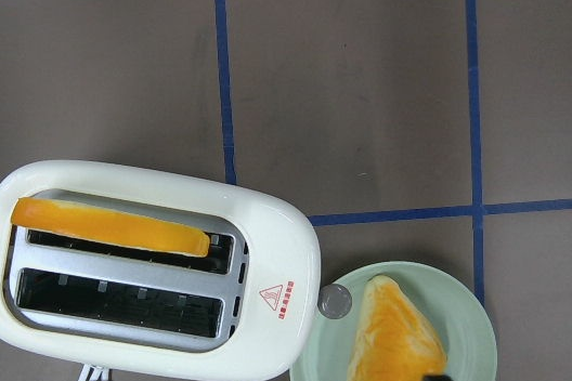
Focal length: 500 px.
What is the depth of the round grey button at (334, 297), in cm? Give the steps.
Actual size ≈ 2.4 cm
Endpoints: (334, 284), (334, 318)
Size in pixels = 318 − 284 = 34 px
Distance = focal length × actual size ÷ size in pixels = 500 × 2.4 ÷ 34 = 35.3 cm
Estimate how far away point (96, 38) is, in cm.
46.7
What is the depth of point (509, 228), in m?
0.496
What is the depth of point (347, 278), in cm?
47.1
